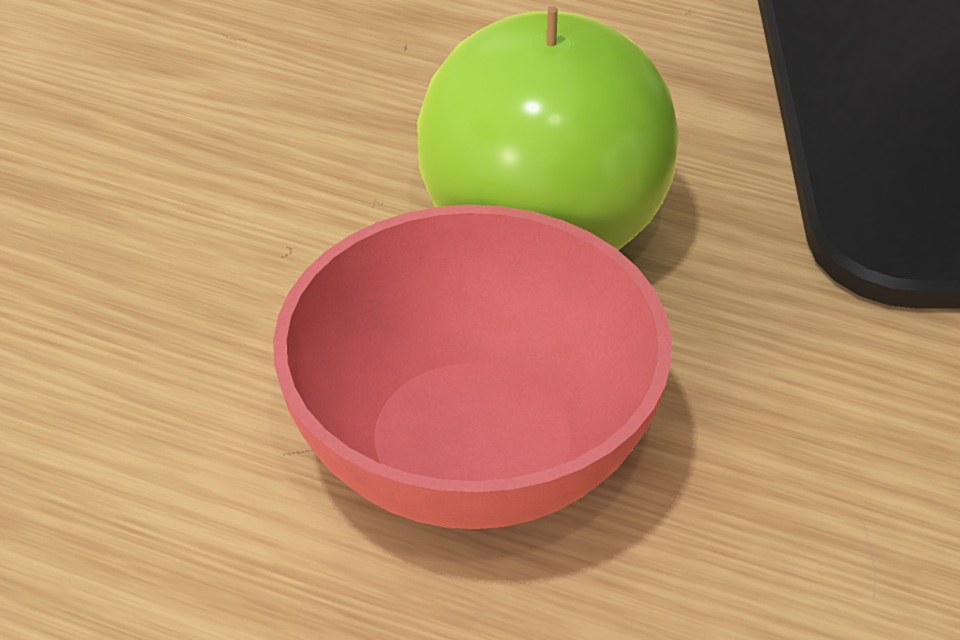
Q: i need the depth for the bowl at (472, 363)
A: Approximately 455 mm
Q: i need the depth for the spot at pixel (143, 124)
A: Approximately 526 mm
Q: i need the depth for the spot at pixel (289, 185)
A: Approximately 507 mm
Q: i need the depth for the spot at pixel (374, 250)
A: Approximately 442 mm
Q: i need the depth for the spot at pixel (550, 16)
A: Approximately 444 mm
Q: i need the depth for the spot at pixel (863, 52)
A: Approximately 534 mm
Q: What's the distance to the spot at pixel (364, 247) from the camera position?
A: Approximately 439 mm
